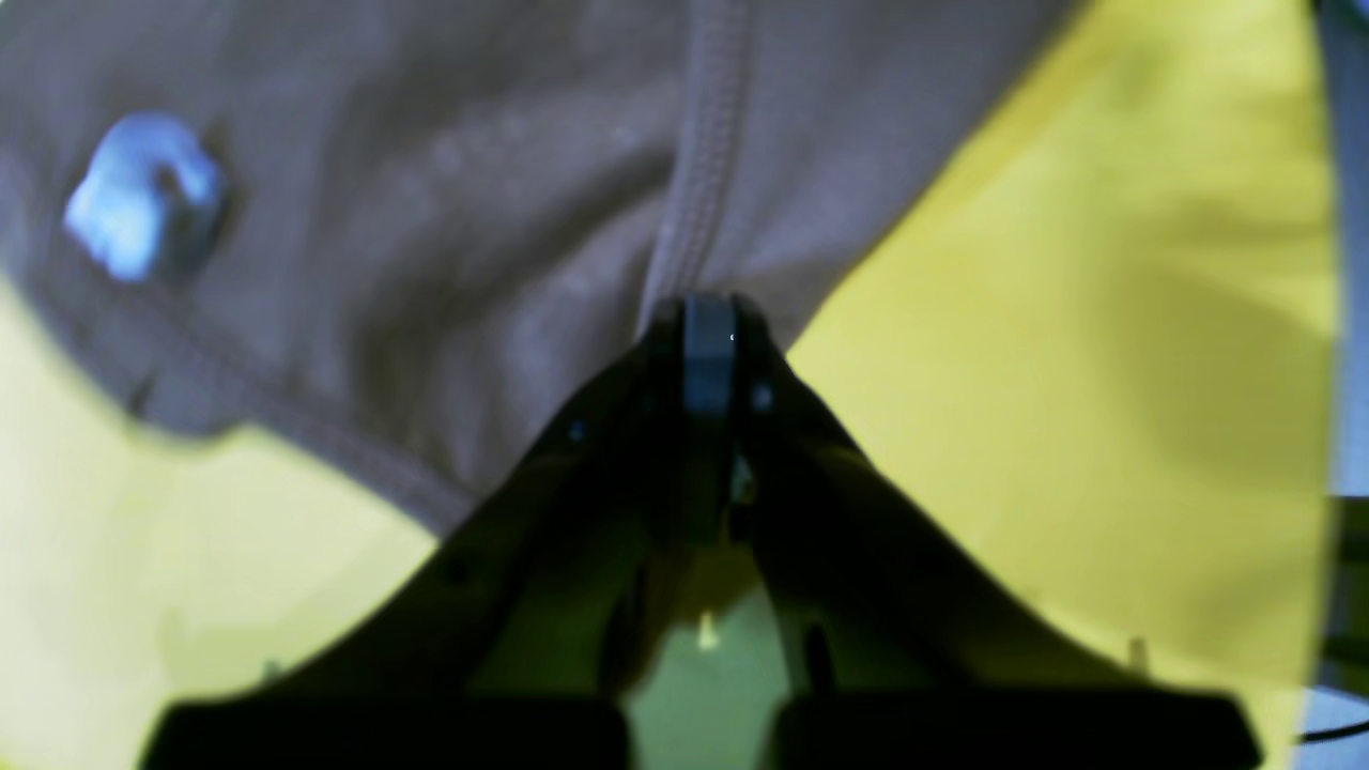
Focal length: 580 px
width of the tag:
3.1 cm
the shirt depth (from camera):
12.7 cm
estimated depth of the tag:
12.5 cm
